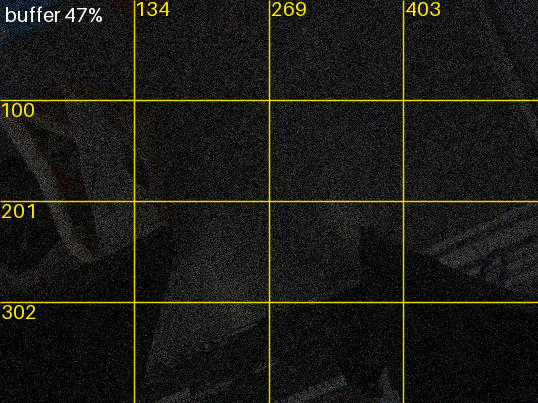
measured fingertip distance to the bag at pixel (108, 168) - 24.3cm
